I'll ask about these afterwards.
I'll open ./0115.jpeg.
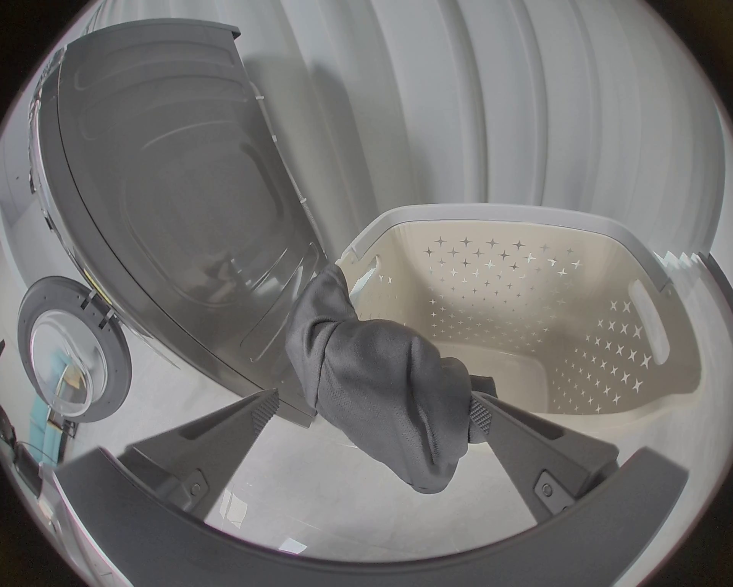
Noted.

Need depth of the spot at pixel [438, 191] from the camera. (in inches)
20.2 inches or so.
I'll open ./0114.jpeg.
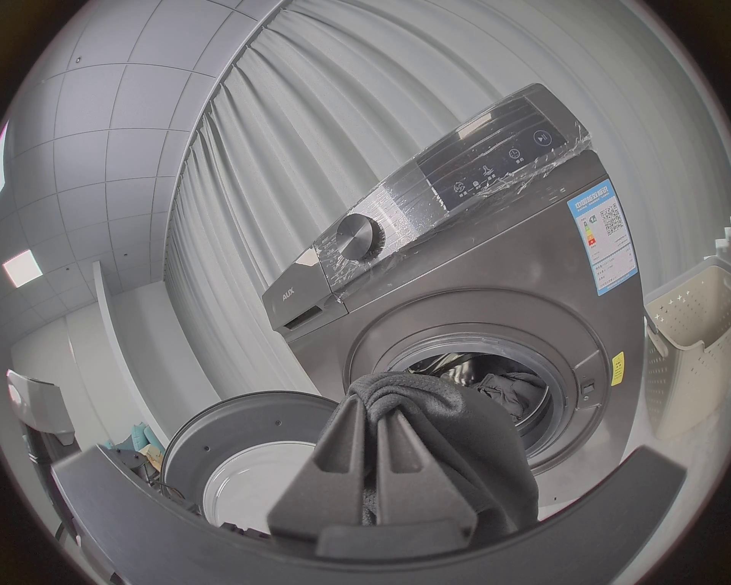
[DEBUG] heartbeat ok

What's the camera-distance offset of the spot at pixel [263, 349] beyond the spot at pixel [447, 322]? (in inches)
The spot at pixel [263, 349] is farther by 46.4 inches.
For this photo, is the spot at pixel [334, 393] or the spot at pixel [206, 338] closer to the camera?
The spot at pixel [334, 393], it seems.
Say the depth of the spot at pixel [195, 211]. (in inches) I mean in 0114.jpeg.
It's about 56.6 inches away.
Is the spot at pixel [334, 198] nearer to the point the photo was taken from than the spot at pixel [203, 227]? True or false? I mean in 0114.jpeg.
true
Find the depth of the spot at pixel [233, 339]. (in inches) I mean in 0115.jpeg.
Around 10.0 inches.
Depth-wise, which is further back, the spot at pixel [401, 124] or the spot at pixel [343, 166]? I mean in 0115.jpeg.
The spot at pixel [343, 166], by depth.
